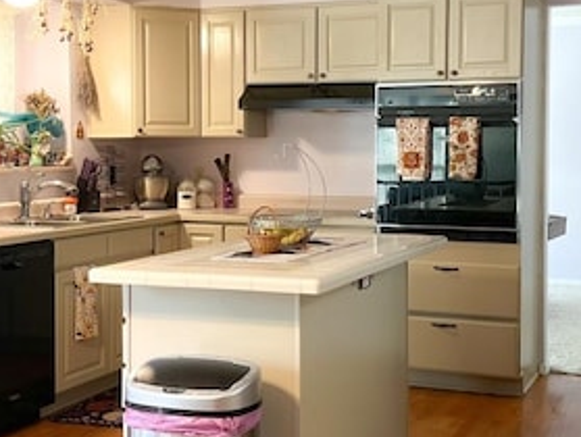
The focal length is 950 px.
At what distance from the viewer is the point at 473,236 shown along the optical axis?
16.4 ft

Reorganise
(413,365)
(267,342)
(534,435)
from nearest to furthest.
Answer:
(267,342), (534,435), (413,365)

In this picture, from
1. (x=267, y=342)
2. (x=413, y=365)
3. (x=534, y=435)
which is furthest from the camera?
(x=413, y=365)

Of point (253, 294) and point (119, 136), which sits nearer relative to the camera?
point (253, 294)

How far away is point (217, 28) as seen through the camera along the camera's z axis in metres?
5.79

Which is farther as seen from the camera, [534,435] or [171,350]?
[534,435]

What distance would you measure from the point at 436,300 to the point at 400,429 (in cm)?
127

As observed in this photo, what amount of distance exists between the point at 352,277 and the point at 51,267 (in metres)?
2.04

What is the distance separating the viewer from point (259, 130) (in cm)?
592

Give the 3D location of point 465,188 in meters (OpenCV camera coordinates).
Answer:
(0.92, -0.16, 4.98)

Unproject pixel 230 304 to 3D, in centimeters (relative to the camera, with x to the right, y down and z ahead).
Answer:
(-19, 27, 301)

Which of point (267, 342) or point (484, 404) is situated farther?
point (484, 404)

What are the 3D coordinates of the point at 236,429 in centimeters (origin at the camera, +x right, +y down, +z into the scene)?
(-15, 60, 270)

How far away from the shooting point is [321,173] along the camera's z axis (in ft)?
19.3

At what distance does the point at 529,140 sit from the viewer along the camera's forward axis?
5062mm

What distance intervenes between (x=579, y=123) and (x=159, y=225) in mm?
4764

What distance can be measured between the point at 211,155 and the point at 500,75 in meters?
2.09

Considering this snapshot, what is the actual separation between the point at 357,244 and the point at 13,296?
5.31 feet

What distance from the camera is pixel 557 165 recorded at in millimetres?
8730

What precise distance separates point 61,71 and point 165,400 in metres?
3.34

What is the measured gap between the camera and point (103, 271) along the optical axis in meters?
2.92

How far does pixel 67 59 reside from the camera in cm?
560

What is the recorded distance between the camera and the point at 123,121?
5.68m
